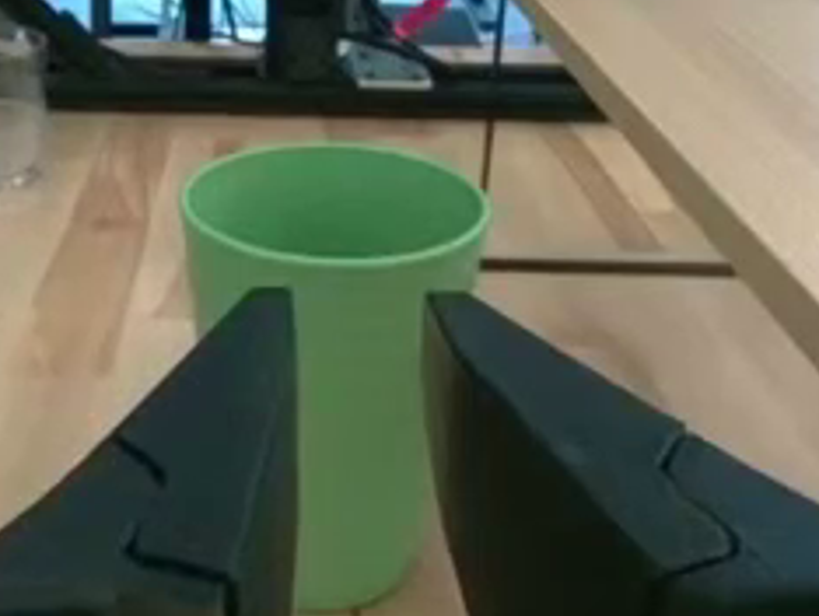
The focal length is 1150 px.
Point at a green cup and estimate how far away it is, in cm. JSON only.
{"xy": [341, 222], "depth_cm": 35.8}
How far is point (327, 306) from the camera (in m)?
0.287
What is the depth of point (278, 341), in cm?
9.1
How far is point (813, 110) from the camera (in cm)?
32.1
